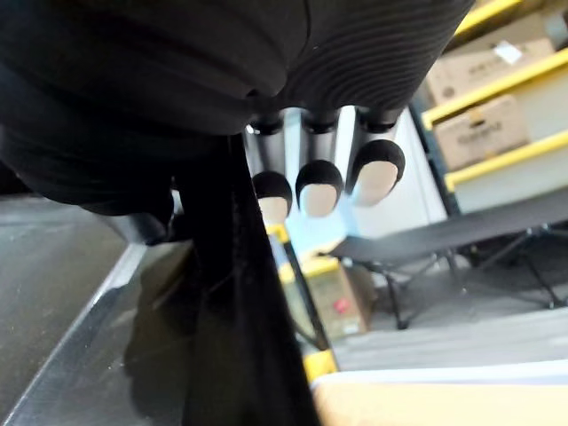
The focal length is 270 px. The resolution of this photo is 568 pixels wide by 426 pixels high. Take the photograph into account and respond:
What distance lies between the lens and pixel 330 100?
89 millimetres

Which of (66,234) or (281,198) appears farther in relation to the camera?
(66,234)

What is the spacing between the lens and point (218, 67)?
51 mm

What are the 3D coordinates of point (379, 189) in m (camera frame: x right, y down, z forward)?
(0.043, -0.014, 0.115)

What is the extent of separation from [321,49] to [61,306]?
0.159m

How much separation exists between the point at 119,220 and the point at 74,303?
0.080 m

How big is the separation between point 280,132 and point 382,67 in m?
0.041

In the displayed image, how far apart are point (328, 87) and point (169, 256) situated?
77 millimetres

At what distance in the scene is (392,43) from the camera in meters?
0.069

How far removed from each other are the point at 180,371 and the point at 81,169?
6.1 centimetres

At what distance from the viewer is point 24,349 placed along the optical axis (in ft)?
0.433

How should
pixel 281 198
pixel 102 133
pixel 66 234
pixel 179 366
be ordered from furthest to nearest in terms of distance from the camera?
pixel 66 234 → pixel 281 198 → pixel 179 366 → pixel 102 133

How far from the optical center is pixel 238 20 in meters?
0.045

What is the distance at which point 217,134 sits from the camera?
70mm

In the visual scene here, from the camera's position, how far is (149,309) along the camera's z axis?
0.091m

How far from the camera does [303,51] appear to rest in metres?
0.064

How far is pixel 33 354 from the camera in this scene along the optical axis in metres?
0.118

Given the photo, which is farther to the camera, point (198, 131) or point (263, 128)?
point (263, 128)

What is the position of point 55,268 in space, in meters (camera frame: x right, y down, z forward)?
(-0.139, 0.028, 0.166)

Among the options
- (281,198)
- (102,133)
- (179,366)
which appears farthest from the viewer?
(281,198)

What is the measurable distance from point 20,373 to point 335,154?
168 millimetres

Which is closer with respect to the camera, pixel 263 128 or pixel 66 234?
pixel 263 128

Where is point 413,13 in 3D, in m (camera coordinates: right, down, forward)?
(0.033, -0.050, 0.064)
